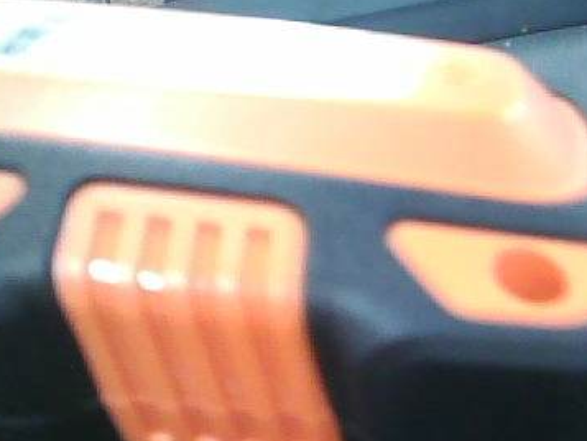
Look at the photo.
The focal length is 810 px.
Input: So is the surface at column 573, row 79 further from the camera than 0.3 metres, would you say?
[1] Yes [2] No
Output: 1
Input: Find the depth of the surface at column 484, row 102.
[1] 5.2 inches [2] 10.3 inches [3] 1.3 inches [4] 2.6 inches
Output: 4
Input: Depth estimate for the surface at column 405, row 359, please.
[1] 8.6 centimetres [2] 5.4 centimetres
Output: 2
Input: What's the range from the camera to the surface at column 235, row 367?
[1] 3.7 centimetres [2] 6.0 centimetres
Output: 2
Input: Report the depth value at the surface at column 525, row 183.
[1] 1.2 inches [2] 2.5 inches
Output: 2
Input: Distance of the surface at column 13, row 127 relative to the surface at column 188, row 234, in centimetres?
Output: 1.7 centimetres
